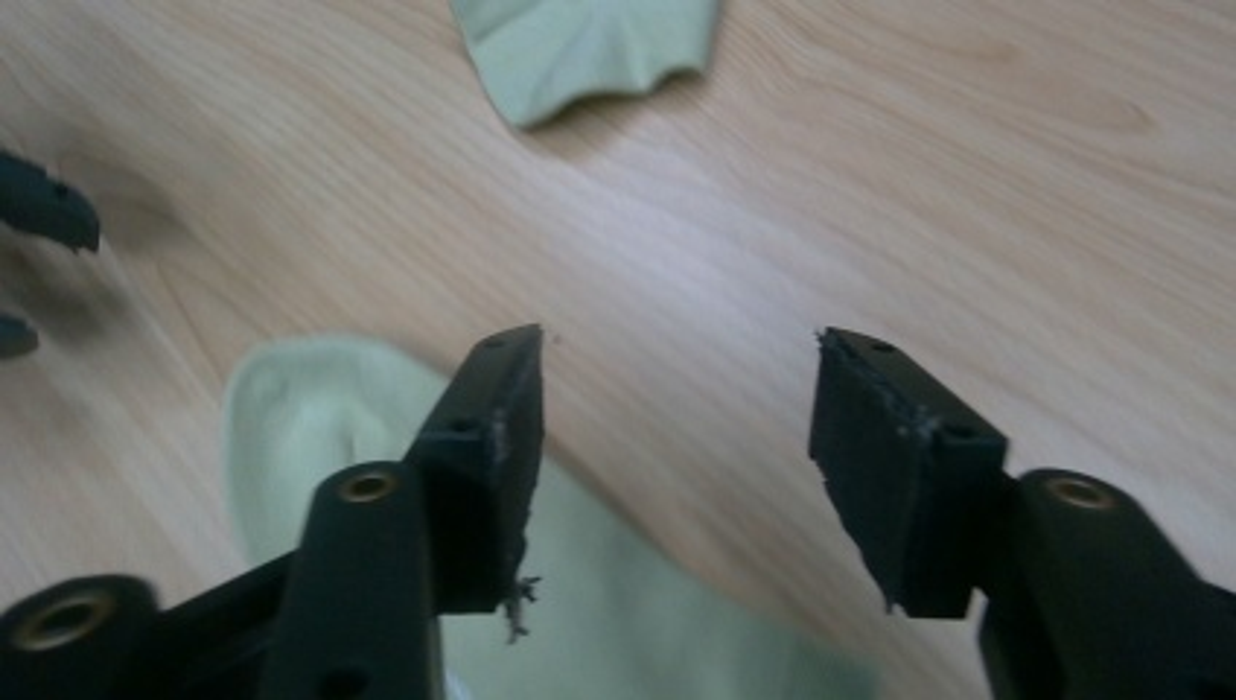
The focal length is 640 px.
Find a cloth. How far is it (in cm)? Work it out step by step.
Pixel: (561, 51)
Edges: (476, 64), (703, 64)
Span in pixels = 703 - 476 = 227 px
Actual span ≈ 7.7 cm
Depth = focal length * actual span / span in pixels = 640 * 7.7 / 227 = 21.7 cm
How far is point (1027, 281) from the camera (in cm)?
17.2
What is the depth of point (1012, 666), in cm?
6.4
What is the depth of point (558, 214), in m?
0.194
